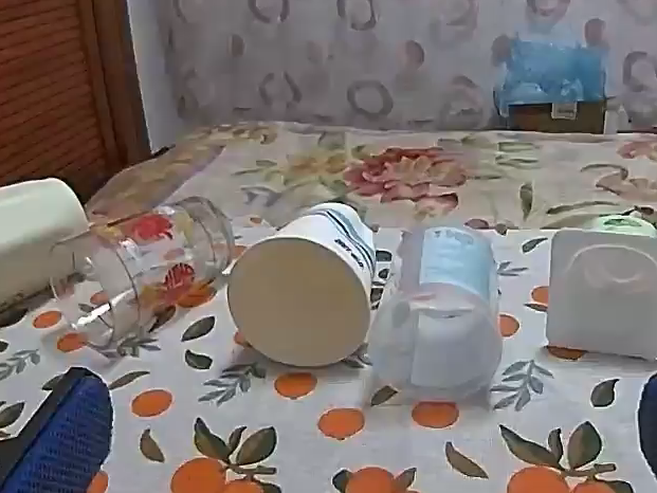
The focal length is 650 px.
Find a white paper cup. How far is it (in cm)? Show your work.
Position in the image: (299, 295)
Edges: (275, 235), (351, 353)
Span in the image = √((351 − 275)² + (353 − 235)²) = 140 px
Actual span ≈ 6.9 cm
Distance from the camera = focal length × actual span ÷ span in the image = 650 × 6.9 ÷ 140 = 32.0 cm
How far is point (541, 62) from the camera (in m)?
2.08
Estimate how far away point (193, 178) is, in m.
1.31
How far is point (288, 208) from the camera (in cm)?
122.2
